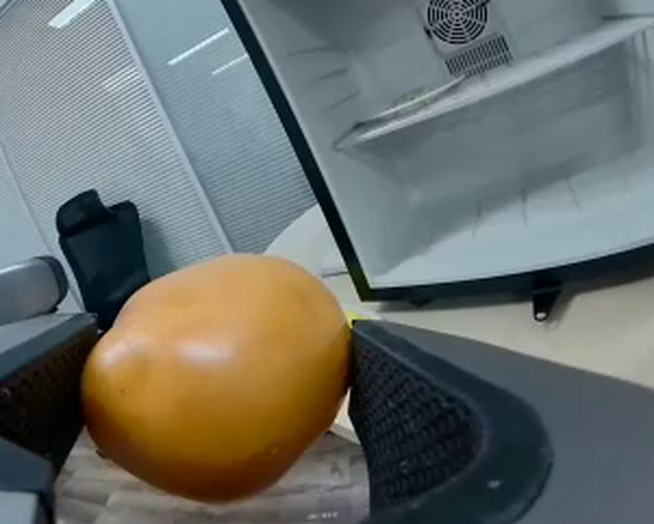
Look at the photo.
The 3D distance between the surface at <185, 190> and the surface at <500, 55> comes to 131.0 cm.
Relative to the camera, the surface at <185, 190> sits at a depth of 135.8 cm.
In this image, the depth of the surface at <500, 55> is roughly 38.8 cm.
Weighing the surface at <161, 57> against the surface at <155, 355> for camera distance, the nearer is the surface at <155, 355>.
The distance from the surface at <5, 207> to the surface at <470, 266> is 229.1 cm.
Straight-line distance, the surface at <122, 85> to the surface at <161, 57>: 24.0 cm.
